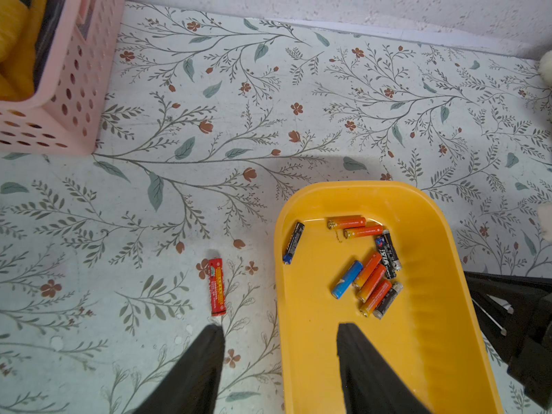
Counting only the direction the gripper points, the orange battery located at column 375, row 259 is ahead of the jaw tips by 136 mm.
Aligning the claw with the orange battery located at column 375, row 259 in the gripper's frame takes 95 mm right and 74 mm down.
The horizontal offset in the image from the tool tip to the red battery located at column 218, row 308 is 61 mm left.
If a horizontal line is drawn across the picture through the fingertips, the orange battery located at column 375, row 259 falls above it.
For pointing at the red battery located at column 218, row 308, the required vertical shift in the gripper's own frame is down.
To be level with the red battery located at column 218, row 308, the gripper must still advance 84 mm.
